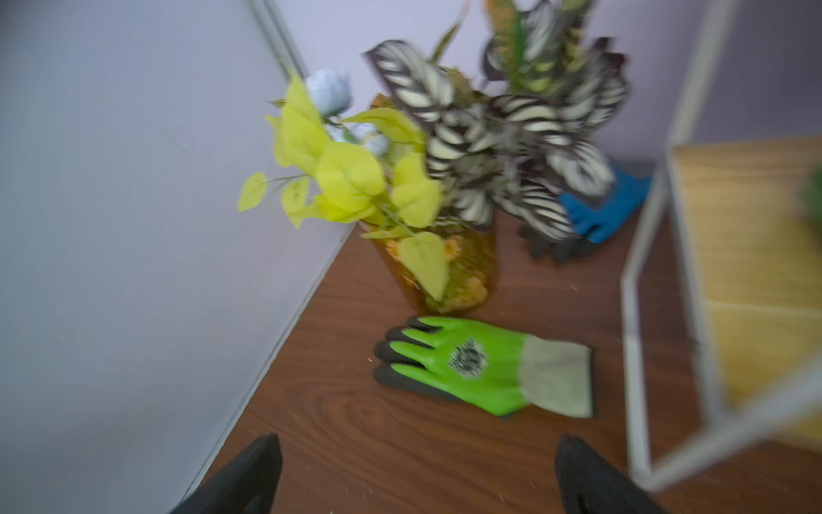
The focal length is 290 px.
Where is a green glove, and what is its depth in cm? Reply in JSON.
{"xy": [469, 361], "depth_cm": 32.2}
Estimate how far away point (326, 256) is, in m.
0.530
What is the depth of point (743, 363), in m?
0.132
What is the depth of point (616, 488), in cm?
6.9
